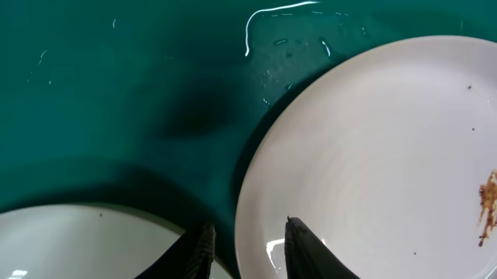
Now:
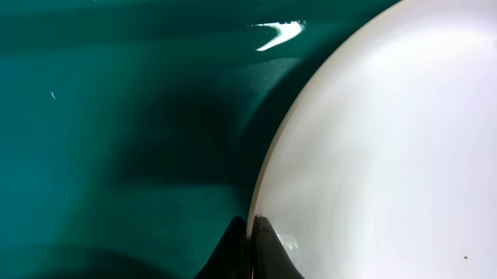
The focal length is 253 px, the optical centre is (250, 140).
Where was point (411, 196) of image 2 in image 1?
[410, 148]
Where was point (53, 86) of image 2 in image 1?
[116, 17]
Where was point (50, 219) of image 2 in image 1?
[97, 136]
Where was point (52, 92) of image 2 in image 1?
[114, 22]
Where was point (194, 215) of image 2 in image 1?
[221, 145]
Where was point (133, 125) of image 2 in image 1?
[179, 59]
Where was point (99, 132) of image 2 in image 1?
[149, 61]
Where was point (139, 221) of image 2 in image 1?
[173, 145]
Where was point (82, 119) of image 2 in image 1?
[136, 49]
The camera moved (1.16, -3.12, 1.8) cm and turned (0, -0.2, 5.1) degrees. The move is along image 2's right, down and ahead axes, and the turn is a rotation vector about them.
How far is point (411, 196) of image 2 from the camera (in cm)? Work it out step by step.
Same point in image 1: (410, 148)
Lens distortion: small
With the camera's turn undone = (410, 148) rotated by (0, 0.2, -5.1) degrees = (411, 134)
Parallax in y = 134 - 196 = -62 px
Pixels from centre = 134 - 140 = -6 px
Depth = (focal length · move down - pixels from centre · move ahead) / parallax = (253 · (-3.12) - (-6) · 1.8) / (-62) = (-789.36 - (-10.8)) / (-62) = -778.56 / (-62) = 12.6 cm
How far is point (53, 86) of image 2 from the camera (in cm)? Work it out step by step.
Same point in image 1: (116, 17)
Lens distortion: small
With the camera's turn undone = (116, 17) rotated by (0, 0.2, -5.1) degrees = (107, 30)
Parallax in y = 30 - 86 = -56 px
Pixels from centre = 30 - 140 = -110 px
Depth = (focal length · move down - pixels from centre · move ahead) / parallax = (253 · (-3.12) - (-110) · 1.8) / (-56) = (-789.36 - (-198)) / (-56) = -591.36 / (-56) = 10.6 cm
